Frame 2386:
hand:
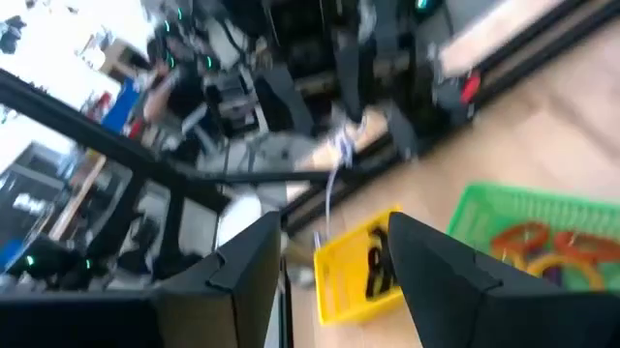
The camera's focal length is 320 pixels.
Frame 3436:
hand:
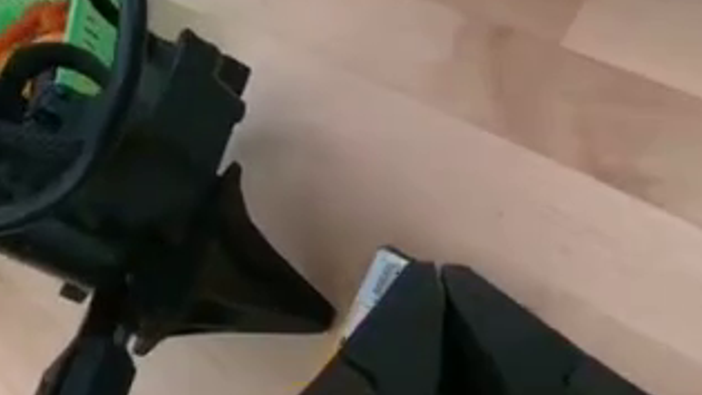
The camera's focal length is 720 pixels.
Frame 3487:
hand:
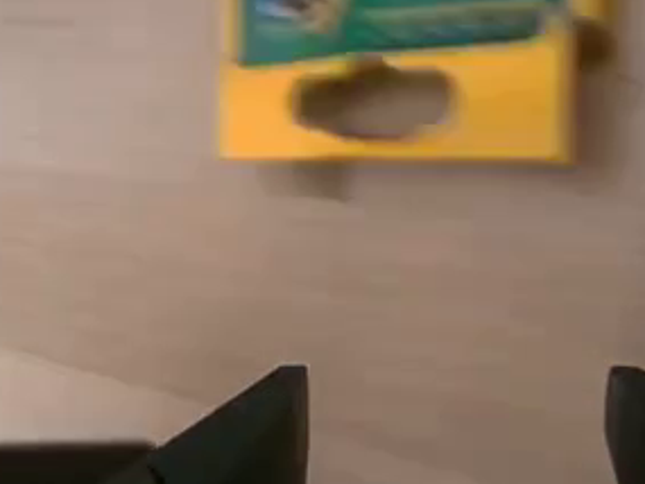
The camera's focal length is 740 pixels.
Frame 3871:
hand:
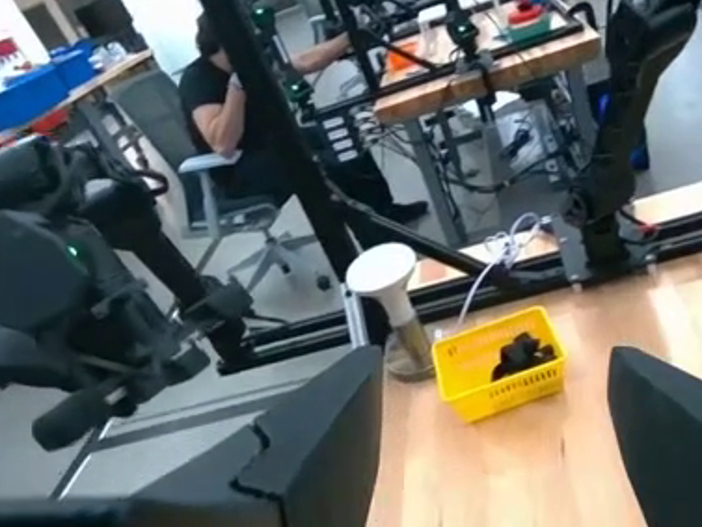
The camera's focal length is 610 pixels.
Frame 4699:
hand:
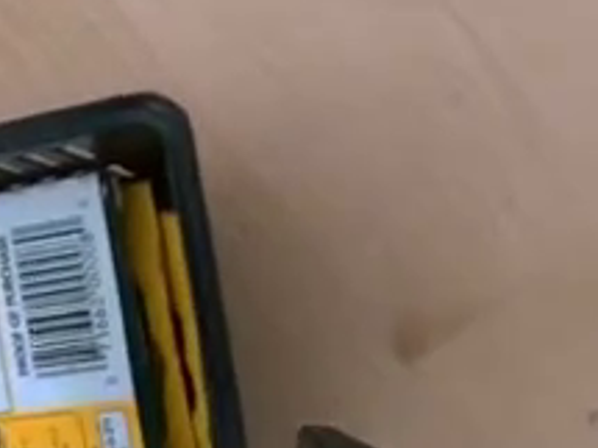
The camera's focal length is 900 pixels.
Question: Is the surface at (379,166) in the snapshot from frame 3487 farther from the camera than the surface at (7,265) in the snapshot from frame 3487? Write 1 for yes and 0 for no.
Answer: 0

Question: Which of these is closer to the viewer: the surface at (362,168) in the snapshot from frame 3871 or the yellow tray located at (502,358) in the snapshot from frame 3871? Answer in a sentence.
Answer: In the comparison between the surface at (362,168) in the snapshot from frame 3871 and the yellow tray located at (502,358) in the snapshot from frame 3871, the closer to the camera is the yellow tray located at (502,358) in the snapshot from frame 3871.

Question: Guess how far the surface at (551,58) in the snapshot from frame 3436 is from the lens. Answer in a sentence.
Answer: The surface at (551,58) in the snapshot from frame 3436 lies at roughly 12.2 in from the camera.

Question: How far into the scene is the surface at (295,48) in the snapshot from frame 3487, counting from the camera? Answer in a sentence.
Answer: The surface at (295,48) in the snapshot from frame 3487 has a depth from the camera of 5.2 in.

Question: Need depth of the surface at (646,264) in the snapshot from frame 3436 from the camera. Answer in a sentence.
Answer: Measured from the camera, the surface at (646,264) in the snapshot from frame 3436 is 10.7 in away.

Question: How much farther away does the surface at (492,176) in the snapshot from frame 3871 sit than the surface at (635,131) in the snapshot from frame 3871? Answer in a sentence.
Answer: The difference in camera distance, the surface at (492,176) in the snapshot from frame 3871 minus the surface at (635,131) in the snapshot from frame 3871, is 87.2 in.

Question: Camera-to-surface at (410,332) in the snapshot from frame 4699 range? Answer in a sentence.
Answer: Looking through the camera, the surface at (410,332) in the snapshot from frame 4699 is about 7.5 in away.

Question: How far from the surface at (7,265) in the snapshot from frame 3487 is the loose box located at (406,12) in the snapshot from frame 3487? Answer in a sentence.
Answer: The surface at (7,265) in the snapshot from frame 3487 lies at a distance from the loose box located at (406,12) in the snapshot from frame 3487 of about 5.1 in.

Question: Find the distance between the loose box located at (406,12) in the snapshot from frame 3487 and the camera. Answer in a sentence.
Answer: The range from the camera to the loose box located at (406,12) in the snapshot from frame 3487 is 4.7 in.

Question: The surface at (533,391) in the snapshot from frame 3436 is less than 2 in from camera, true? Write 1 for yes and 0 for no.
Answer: 0

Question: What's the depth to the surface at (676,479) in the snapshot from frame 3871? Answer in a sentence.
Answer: The surface at (676,479) in the snapshot from frame 3871 appears at a camera distance of 3.0 in.

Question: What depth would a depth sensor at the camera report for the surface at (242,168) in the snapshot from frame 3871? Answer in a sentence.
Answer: The surface at (242,168) in the snapshot from frame 3871 sits 99.8 in from the camera.

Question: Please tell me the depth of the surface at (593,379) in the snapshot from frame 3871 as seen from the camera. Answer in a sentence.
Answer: The camera's distance to the surface at (593,379) in the snapshot from frame 3871 comes out to 27.0 in.

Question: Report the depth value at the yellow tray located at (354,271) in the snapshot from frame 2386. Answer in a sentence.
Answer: Along the camera's viewing axis, the yellow tray located at (354,271) in the snapshot from frame 2386 is 18.2 in out.

